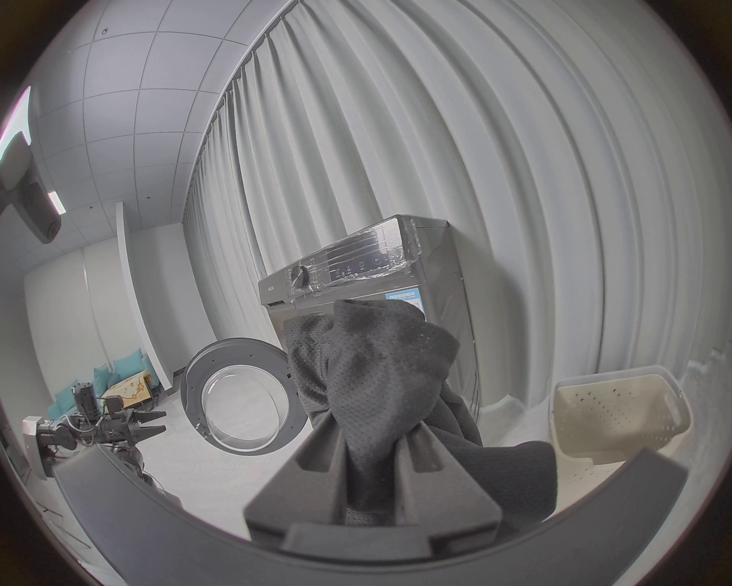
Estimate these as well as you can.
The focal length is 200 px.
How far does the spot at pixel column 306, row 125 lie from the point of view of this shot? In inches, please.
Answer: 35.1
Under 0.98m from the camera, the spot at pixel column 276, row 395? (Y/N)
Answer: Y
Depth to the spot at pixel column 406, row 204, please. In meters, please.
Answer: 0.748
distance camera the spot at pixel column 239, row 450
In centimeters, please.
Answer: 46.0
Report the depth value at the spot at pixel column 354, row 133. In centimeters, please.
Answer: 80.6
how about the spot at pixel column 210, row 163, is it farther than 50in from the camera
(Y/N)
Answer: Y
